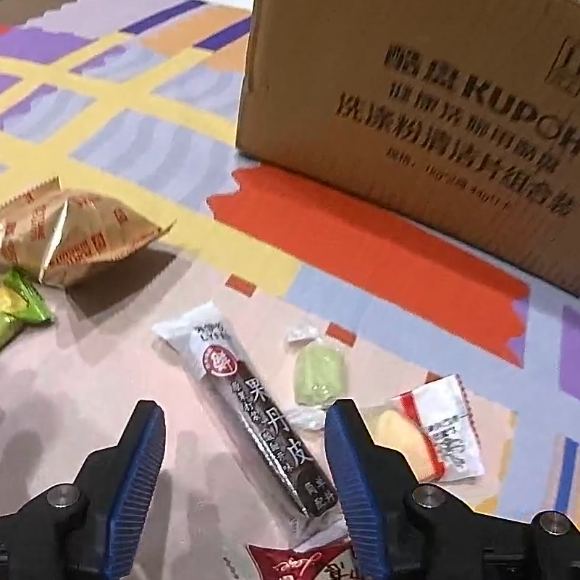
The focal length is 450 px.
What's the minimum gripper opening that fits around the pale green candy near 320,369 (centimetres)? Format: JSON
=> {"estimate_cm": 2.1}
